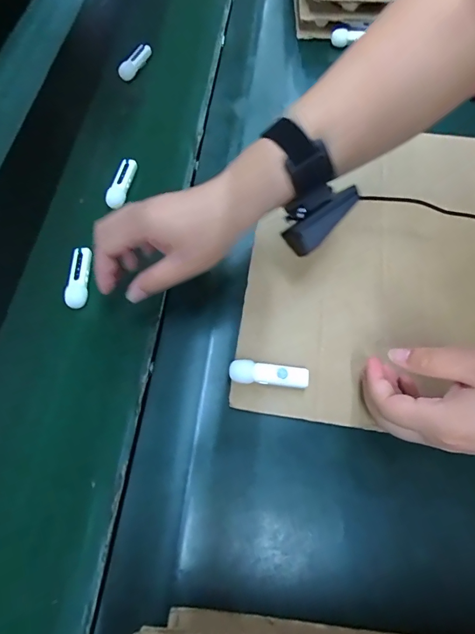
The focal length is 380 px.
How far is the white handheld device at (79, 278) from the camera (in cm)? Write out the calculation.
Endpoints: (80, 247), (74, 309)
True span ≈ 6.3 cm
Span in pixels = √((80 − 74)² + (309 − 247)²) = 62 px
Distance from the camera = focal length × true span / span in pixels = 380 × 6.3 / 62 = 38.6 cm
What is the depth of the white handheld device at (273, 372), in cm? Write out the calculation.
Endpoints: (228, 370), (308, 378)
True span ≈ 6.8 cm
Span in pixels = √((308 − 228)² + (378 − 370)²) = 80 px
Distance from the camera = focal length × true span / span in pixels = 380 × 6.8 / 80 = 32.3 cm
